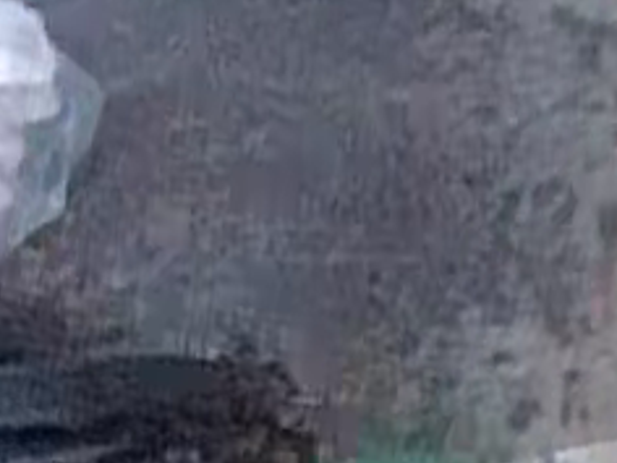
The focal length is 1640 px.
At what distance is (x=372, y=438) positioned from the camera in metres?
0.623

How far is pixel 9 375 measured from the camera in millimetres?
574

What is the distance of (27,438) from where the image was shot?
55.8 cm

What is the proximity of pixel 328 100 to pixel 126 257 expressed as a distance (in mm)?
174

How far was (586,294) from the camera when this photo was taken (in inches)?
28.63

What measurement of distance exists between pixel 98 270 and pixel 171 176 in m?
0.073

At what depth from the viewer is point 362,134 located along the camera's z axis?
869 millimetres

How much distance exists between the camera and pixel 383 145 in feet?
2.816

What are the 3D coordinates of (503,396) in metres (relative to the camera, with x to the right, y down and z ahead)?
(0.075, 0.064, 0.654)

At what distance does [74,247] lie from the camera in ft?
2.441

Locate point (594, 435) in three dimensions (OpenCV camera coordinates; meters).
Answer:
(0.108, 0.078, 0.645)

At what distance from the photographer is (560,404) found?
2.149ft

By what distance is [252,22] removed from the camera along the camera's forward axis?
1283 millimetres

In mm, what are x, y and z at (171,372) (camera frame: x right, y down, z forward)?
(-51, 52, 609)
